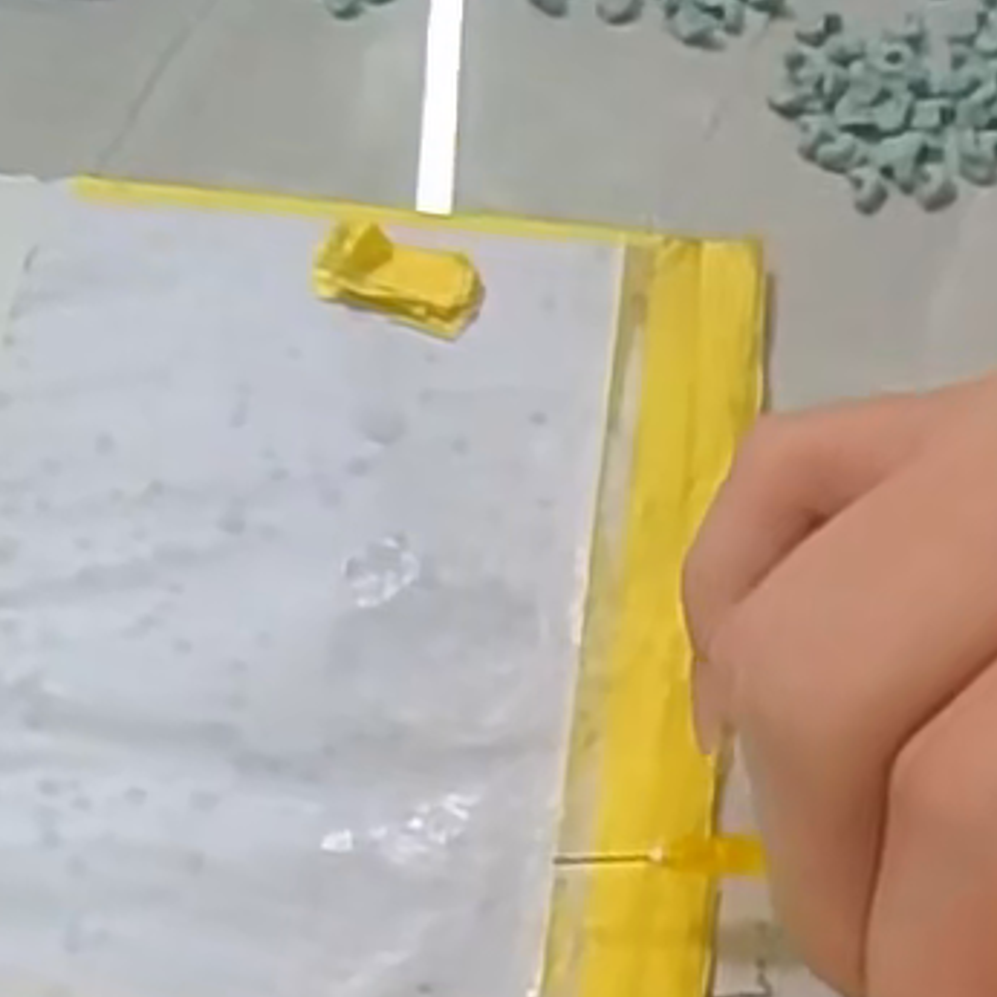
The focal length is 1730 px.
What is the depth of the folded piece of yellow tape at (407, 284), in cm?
25.5
